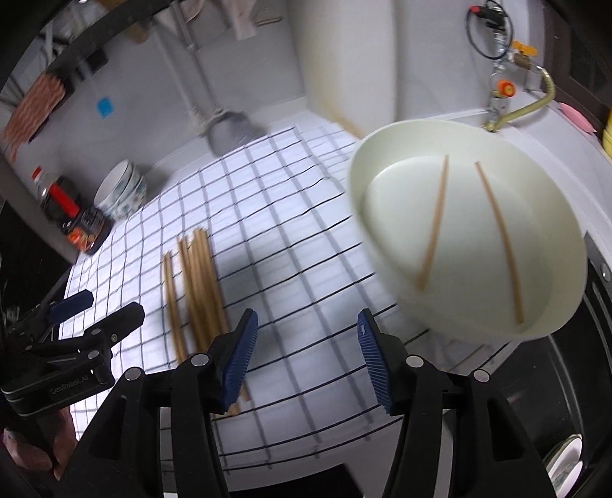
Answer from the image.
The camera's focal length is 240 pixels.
Work out which of the spot at (339, 438) and the cloth at (291, 245) is closer to the camera.
a. the spot at (339, 438)
b. the cloth at (291, 245)
a. the spot at (339, 438)
How distant is the spot at (417, 371) from the basin at (471, 307)?
a. 91 mm
b. 151 mm
b. 151 mm
what depth is the basin at (471, 307) at
a. 172 mm
b. 80 mm
a. 172 mm
Distance of the spot at (365, 266) from the lens?
a. 168 mm
b. 240 mm
b. 240 mm
How far back from the spot at (417, 371) is the spot at (291, 356) along the optical axis?
a. 88 mm
b. 220 mm
c. 139 mm
c. 139 mm
How far is the spot at (495, 220) from where the picture was taken?
a. 210 mm
b. 101 mm
a. 210 mm
